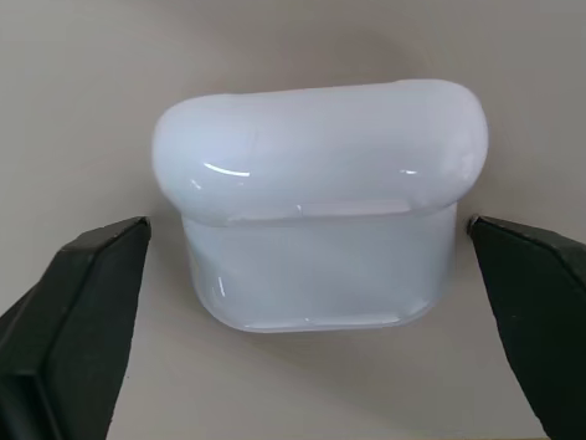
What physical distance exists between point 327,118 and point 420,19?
1.22 inches

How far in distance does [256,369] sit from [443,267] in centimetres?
5.1

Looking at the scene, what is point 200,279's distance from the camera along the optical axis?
0.095 m

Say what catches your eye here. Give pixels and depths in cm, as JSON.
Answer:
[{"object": "closed white case", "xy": [319, 200], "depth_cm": 7.6}]

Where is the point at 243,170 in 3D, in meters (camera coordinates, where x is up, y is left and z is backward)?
(0.007, 0.007, -0.073)

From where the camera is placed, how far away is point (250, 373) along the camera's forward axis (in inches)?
4.55

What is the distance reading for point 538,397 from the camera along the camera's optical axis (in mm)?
81

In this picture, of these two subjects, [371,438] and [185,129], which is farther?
[371,438]

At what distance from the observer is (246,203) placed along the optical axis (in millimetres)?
76

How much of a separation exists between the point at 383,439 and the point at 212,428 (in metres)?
0.044

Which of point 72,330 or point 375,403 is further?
point 375,403

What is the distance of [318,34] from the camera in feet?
0.289

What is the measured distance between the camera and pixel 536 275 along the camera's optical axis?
80mm

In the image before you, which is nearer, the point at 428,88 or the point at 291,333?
the point at 428,88

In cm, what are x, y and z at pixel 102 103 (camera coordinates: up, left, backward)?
(2.3, 3.7, -9.2)

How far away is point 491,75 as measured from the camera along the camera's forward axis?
92 millimetres

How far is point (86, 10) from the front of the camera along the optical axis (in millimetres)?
85
